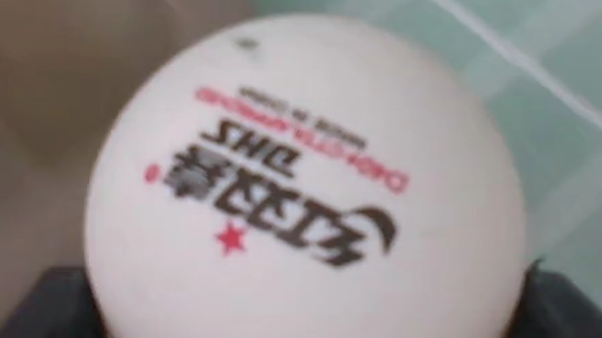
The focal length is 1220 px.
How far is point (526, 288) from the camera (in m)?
0.110
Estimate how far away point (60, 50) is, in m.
0.274
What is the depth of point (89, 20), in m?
0.255
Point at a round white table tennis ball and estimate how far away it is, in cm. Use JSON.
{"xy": [306, 207], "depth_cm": 9.6}
